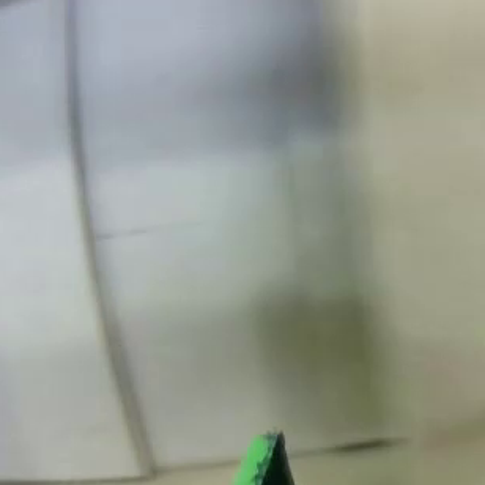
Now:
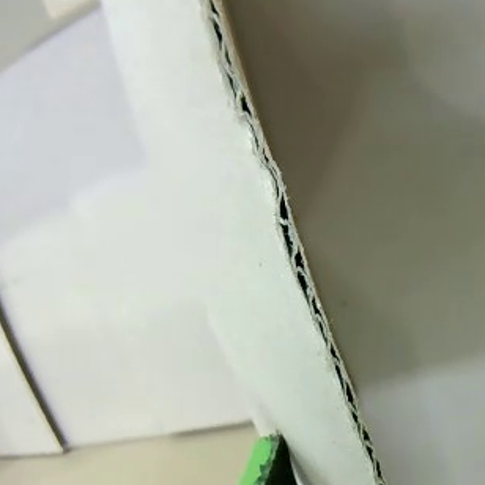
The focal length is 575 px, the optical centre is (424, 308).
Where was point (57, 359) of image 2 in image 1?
[183, 351]
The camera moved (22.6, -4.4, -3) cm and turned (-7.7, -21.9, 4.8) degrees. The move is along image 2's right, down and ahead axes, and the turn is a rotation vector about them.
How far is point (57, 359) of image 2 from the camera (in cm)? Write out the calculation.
Same point in image 1: (183, 351)
Lens distortion: too large to triangulate
Depth by eye ~ 31.6 cm
